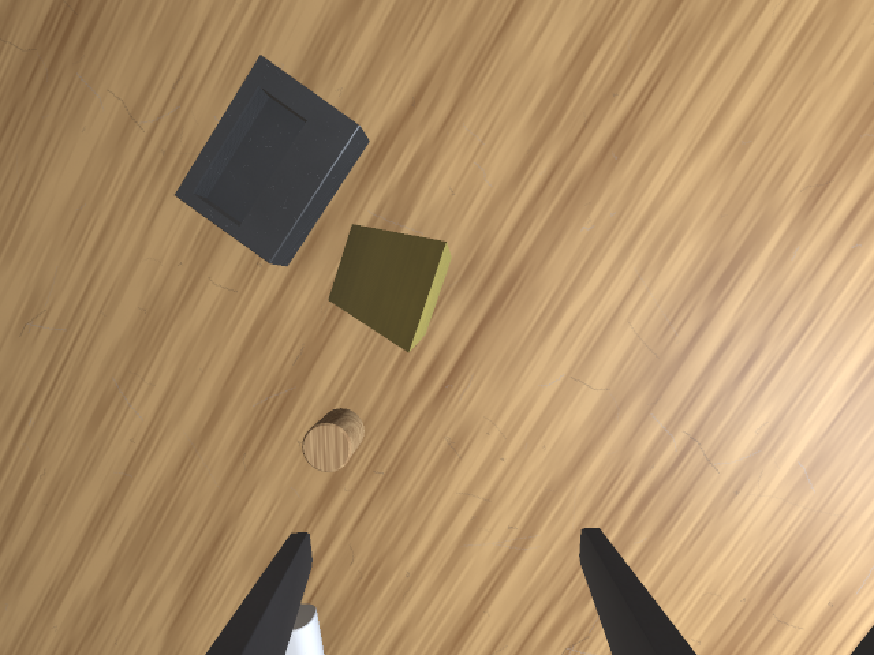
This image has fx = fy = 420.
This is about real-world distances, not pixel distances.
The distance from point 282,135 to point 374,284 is 9.4 centimeters.
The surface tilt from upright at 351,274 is 38 deg.
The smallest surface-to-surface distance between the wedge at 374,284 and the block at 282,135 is 1.6 centimeters.
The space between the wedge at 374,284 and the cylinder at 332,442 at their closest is 5.2 centimeters.
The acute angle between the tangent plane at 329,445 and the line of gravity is 90 deg.
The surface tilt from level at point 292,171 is 0 deg.
